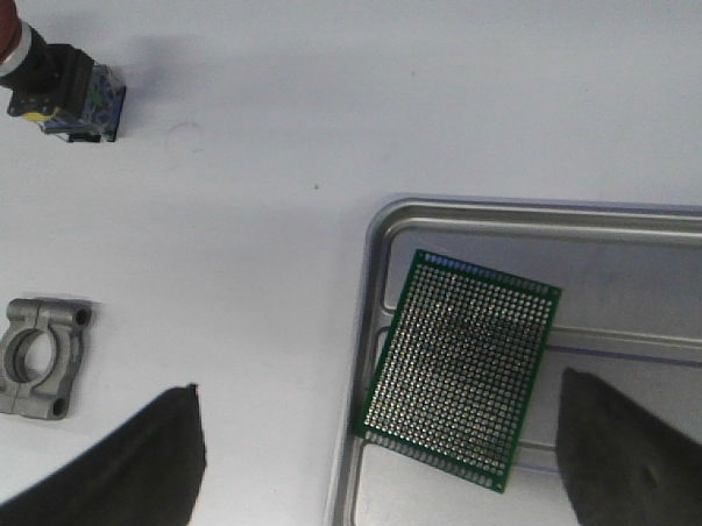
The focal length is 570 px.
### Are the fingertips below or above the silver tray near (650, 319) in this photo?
In the photo, the fingertips are below the silver tray near (650, 319).

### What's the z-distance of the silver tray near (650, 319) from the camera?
The depth of the silver tray is 20.9cm.

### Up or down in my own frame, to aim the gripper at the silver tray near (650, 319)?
Move down.

